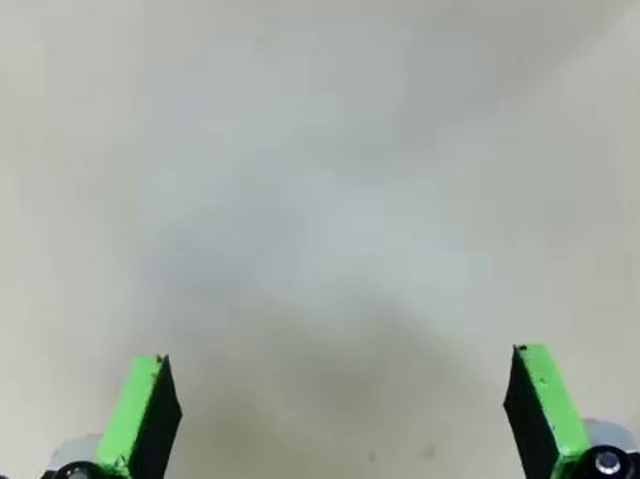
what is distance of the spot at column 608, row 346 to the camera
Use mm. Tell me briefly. Roughly 270 millimetres.
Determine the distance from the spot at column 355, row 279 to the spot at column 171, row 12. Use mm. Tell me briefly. 144 millimetres
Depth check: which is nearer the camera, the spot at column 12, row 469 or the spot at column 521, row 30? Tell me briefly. It looks like the spot at column 12, row 469 is nearer.
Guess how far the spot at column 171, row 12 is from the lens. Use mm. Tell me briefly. Approximately 250 millimetres.
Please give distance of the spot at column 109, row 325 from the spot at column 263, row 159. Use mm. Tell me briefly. They're about 96 millimetres apart.
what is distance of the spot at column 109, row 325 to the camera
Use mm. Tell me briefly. I'd estimate 240 millimetres.
